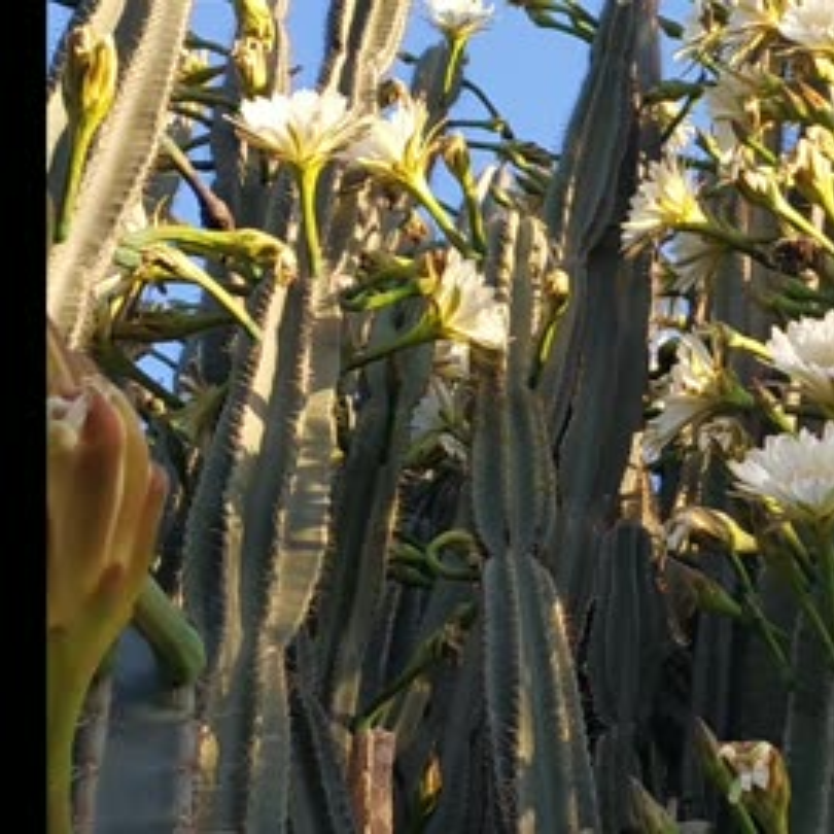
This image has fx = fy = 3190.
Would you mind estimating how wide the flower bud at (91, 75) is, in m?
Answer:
0.05
